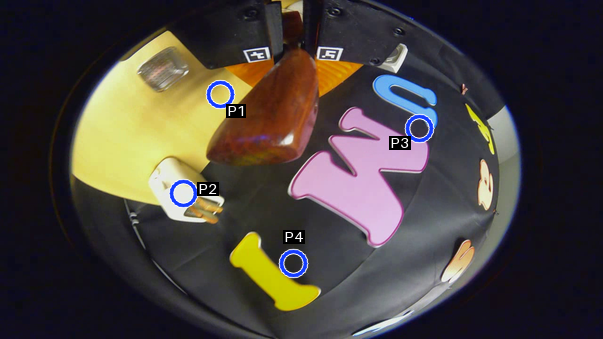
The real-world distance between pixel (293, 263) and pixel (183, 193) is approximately 12.8 inches.
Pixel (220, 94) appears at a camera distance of 13.8 inches.
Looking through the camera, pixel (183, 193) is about 10.4 inches away.
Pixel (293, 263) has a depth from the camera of 11.7 inches.
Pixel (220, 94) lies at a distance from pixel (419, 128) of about 24.5 inches.
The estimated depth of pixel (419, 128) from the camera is 14.1 inches.
